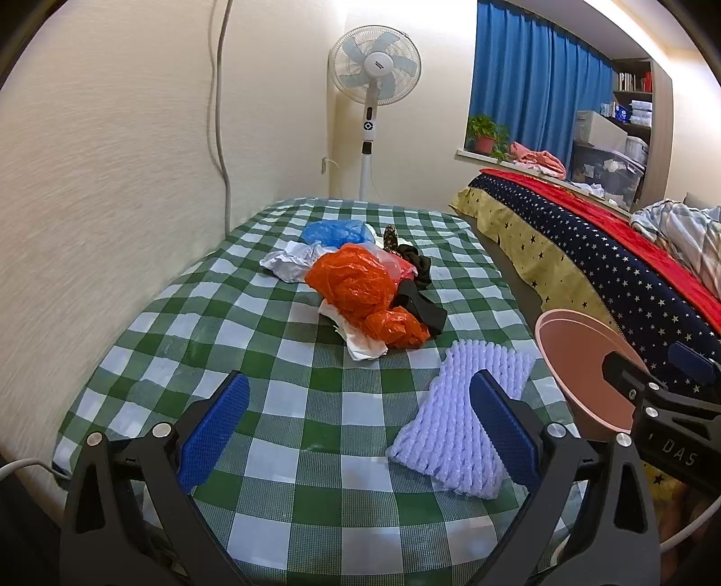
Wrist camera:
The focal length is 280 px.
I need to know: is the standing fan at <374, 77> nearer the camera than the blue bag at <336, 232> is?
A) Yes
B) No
B)
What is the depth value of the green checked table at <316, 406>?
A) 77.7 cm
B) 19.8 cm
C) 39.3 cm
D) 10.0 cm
B)
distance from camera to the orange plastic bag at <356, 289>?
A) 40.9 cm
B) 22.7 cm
B)
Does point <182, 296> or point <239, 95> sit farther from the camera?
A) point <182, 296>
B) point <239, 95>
B)
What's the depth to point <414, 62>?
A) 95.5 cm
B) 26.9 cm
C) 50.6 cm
A)
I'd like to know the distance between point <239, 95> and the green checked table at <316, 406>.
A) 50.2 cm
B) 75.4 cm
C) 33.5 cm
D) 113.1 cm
A)
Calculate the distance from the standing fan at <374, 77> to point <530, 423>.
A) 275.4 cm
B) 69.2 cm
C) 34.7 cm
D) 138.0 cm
D)
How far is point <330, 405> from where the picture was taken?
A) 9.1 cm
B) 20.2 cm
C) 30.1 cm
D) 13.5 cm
B)
